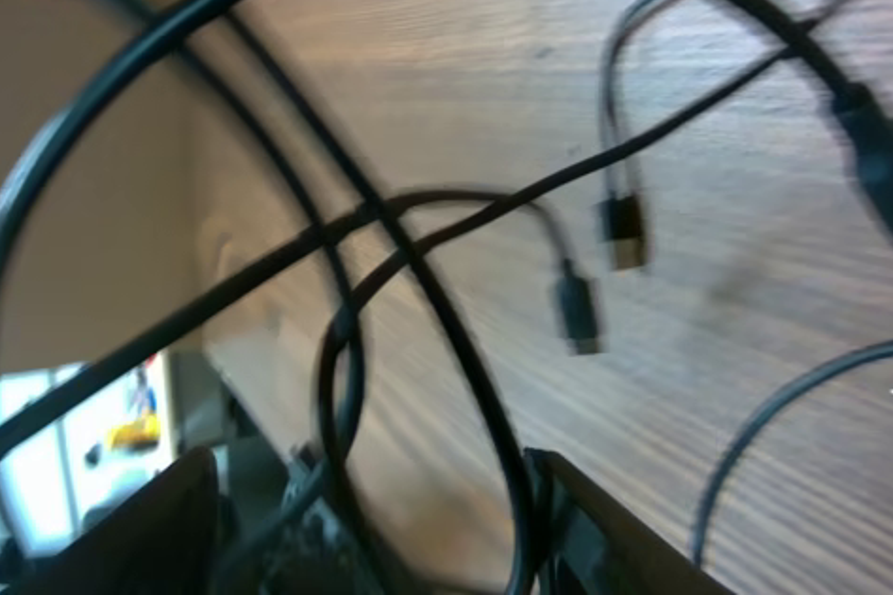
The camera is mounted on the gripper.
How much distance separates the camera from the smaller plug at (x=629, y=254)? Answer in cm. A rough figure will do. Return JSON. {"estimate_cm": 24}
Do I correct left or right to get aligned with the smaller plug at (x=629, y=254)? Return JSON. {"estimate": "right"}
